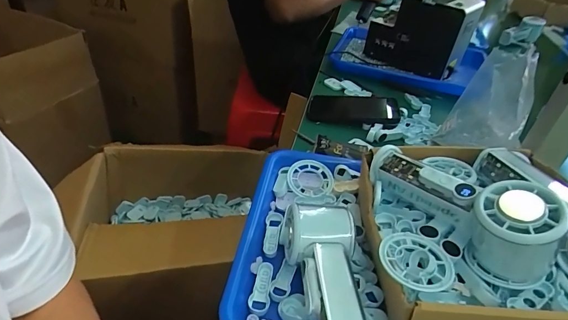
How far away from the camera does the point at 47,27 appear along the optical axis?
1.87 metres

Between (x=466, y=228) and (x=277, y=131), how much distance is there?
706mm

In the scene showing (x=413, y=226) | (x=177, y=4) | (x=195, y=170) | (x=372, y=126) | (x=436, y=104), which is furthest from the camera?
(x=177, y=4)

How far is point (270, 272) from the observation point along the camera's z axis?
0.35 metres

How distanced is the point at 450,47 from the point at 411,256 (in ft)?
1.79

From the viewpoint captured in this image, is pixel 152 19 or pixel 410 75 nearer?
pixel 410 75

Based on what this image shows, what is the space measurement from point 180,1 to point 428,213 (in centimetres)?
116.6

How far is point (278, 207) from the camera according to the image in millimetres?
421

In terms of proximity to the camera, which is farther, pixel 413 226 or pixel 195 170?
pixel 195 170

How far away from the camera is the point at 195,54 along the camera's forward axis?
1336 millimetres

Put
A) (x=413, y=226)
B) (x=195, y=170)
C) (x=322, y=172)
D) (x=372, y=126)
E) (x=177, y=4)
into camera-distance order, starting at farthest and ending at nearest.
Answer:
(x=177, y=4)
(x=195, y=170)
(x=372, y=126)
(x=322, y=172)
(x=413, y=226)

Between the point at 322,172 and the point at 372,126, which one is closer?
the point at 322,172

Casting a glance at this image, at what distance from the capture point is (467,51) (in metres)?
0.77

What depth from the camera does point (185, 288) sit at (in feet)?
1.69

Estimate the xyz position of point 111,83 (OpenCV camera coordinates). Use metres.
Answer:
(-0.717, -0.318, 1.463)

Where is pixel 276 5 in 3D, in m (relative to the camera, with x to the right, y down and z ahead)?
(-0.017, -0.366, 0.838)

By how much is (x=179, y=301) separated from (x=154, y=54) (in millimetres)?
1093

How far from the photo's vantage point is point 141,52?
1347 millimetres

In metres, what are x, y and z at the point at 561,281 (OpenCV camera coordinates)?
(0.221, 0.097, 0.284)

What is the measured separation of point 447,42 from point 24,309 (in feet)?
2.43

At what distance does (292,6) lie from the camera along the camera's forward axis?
856 mm

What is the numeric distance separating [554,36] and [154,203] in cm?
116.7

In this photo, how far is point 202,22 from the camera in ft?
3.94
